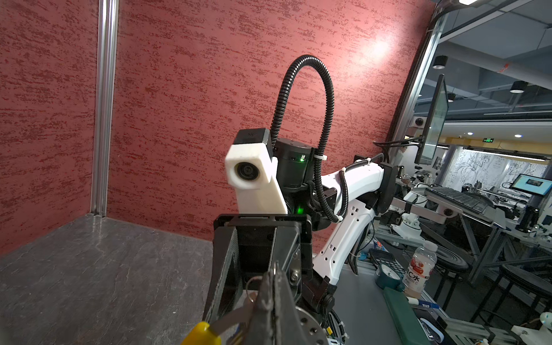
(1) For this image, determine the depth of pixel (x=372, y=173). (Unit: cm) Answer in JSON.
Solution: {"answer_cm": 42.5}
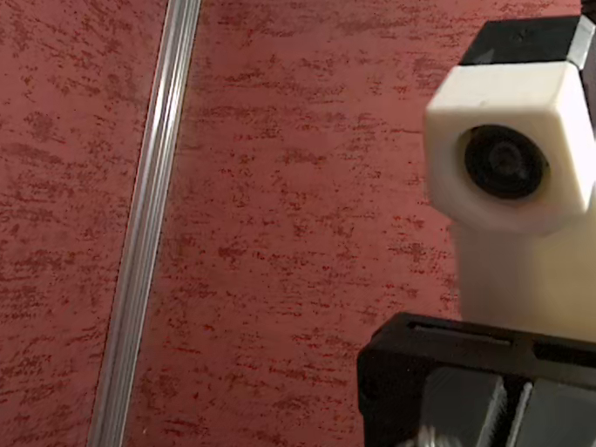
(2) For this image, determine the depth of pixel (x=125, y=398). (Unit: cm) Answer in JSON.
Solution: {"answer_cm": 96.0}
